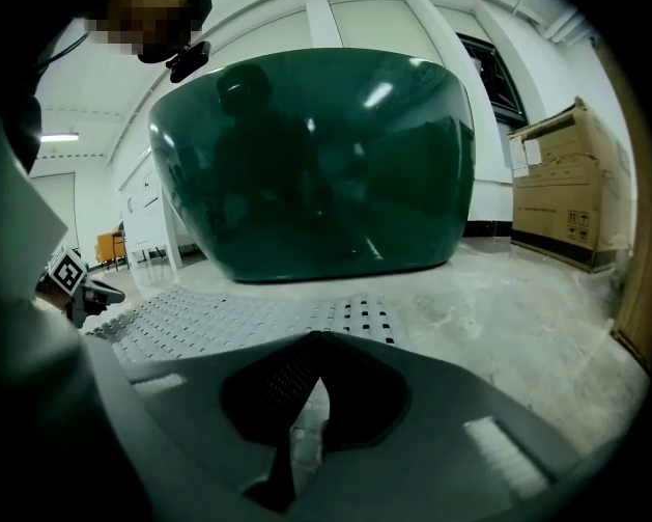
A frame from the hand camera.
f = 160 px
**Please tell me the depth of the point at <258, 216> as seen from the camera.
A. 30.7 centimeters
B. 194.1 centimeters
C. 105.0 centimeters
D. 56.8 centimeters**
A.

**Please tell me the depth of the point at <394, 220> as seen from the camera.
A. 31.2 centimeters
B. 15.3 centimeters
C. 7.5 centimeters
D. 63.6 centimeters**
A.

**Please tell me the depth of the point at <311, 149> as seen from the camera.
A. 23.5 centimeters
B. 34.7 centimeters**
A.

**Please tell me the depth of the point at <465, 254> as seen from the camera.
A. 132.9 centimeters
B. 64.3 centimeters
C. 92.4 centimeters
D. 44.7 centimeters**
D.

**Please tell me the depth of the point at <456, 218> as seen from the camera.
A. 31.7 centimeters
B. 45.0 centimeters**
A.

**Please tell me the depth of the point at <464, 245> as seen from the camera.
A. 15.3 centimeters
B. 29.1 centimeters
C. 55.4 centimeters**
C.

